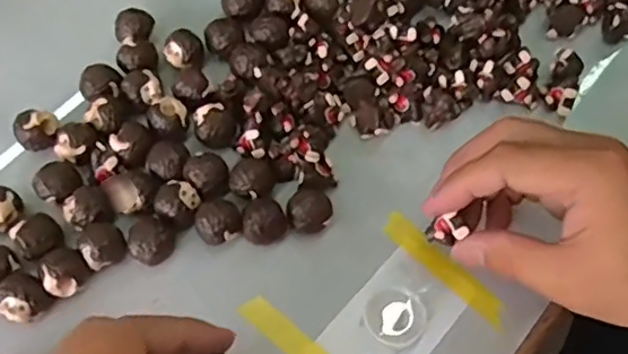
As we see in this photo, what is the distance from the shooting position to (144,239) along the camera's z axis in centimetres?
34.2

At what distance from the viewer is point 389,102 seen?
39.9 centimetres

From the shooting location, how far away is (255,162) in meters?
0.369

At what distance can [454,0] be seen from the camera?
0.434 m

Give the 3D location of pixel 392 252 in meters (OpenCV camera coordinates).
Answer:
(0.045, 0.043, 0.366)

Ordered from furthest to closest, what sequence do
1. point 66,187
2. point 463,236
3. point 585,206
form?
1. point 66,187
2. point 463,236
3. point 585,206

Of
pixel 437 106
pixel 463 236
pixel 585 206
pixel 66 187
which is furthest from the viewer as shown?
pixel 437 106

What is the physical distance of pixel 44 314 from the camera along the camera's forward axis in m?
0.337

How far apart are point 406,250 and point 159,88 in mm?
179

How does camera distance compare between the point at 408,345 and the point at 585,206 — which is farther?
the point at 408,345

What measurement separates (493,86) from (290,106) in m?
0.128

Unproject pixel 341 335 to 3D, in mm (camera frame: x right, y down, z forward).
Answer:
(15, 84, 339)

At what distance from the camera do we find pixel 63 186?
35.8cm

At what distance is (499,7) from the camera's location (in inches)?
16.70

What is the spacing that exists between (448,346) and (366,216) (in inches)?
3.40

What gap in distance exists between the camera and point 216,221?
0.346 meters

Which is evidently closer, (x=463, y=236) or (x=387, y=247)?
(x=463, y=236)

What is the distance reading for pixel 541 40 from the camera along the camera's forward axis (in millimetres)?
440

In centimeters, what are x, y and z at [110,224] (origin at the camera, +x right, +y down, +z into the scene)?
(-11.2, 2.6, 35.1)

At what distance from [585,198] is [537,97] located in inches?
5.30

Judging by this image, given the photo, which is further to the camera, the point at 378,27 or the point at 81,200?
the point at 378,27

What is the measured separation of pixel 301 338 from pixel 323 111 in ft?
0.449

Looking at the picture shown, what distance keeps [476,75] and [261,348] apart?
212 millimetres
